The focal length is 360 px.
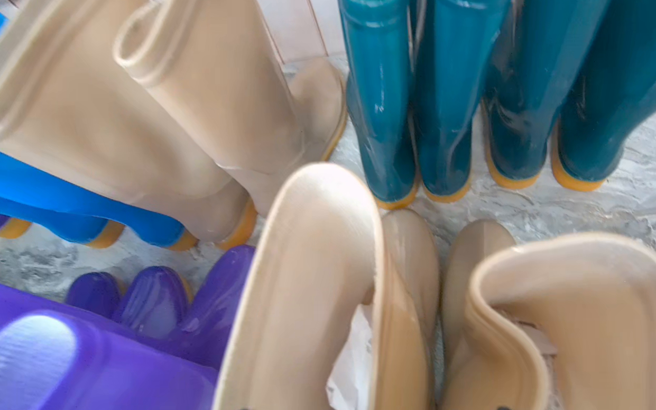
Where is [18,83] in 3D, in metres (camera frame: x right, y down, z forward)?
(-0.197, -0.072, 0.265)

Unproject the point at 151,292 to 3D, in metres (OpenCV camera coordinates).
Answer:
(-0.200, 0.097, 0.439)

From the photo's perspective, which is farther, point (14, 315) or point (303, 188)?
point (14, 315)

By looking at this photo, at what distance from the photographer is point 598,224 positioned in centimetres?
35.2

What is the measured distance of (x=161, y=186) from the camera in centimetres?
37.0

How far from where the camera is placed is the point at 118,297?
1.542 feet

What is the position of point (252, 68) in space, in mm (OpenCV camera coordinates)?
(-61, -105, 318)

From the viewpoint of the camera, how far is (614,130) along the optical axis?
276 millimetres

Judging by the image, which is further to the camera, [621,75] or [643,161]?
[643,161]

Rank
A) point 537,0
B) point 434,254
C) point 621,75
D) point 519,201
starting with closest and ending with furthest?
1. point 537,0
2. point 621,75
3. point 434,254
4. point 519,201

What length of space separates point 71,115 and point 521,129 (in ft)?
1.186

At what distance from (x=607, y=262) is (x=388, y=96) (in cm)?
17.7

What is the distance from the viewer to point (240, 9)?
0.301 metres

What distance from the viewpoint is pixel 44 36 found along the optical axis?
0.900ft

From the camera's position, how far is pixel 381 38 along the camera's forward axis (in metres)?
0.214

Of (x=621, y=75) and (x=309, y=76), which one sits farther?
(x=309, y=76)

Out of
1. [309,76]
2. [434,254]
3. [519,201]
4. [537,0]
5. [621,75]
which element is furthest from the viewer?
[309,76]

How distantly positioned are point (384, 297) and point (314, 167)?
61 mm

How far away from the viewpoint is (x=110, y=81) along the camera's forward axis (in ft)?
1.034

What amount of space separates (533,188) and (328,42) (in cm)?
38.1

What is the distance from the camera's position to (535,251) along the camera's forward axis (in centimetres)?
12.1

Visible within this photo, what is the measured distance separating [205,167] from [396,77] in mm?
247

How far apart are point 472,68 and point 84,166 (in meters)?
0.298
